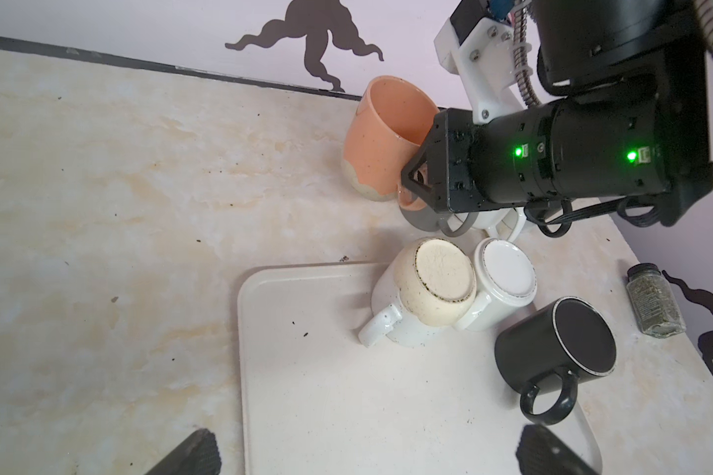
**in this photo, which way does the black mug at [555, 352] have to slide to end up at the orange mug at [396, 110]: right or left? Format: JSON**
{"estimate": "left"}

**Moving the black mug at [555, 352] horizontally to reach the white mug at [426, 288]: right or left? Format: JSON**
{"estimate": "left"}

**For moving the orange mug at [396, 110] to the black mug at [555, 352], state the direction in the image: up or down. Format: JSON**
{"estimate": "down"}

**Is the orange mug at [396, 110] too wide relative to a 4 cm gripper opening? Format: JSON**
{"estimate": true}

